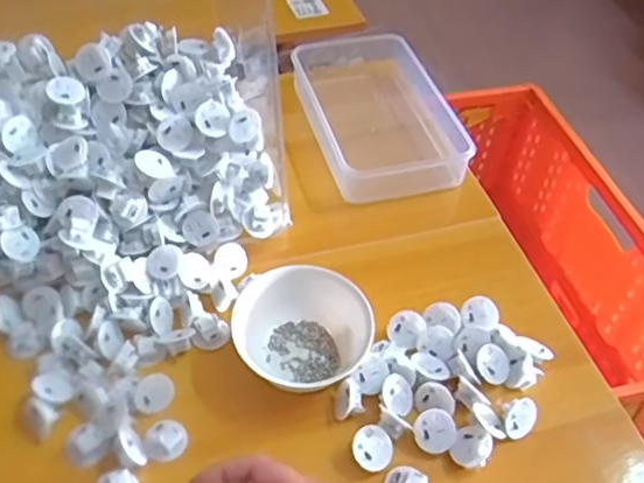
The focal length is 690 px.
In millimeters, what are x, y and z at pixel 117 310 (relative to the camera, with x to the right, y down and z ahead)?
(-176, 60, 588)

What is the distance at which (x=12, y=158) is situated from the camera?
1.949ft

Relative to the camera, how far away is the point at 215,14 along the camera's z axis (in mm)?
689

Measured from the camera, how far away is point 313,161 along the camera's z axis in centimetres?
78.9

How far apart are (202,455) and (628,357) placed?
2.520 feet

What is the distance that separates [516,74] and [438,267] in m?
1.134

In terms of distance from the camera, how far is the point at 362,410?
0.556 m

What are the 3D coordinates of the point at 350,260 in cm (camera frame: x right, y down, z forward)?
(2.8, 1.9, 69.1)

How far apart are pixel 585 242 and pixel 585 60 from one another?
2.152 feet

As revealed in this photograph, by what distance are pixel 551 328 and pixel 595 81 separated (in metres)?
1.120

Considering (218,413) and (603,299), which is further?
(603,299)

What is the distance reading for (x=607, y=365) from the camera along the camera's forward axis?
110.7 cm

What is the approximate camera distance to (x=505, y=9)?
1.654 m

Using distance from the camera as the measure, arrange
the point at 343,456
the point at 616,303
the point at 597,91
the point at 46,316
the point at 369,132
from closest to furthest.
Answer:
the point at 343,456, the point at 46,316, the point at 369,132, the point at 616,303, the point at 597,91

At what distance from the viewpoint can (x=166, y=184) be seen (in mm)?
625

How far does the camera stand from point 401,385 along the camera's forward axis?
0.569 meters

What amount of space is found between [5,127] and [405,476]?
1.458 feet

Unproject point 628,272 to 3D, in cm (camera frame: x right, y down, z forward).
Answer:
(44.8, 4.5, 102.8)

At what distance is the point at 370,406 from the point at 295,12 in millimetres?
602

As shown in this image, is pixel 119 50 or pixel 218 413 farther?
pixel 119 50

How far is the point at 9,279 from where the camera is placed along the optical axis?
23.50 inches

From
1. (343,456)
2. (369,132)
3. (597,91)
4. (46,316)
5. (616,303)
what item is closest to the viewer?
(343,456)
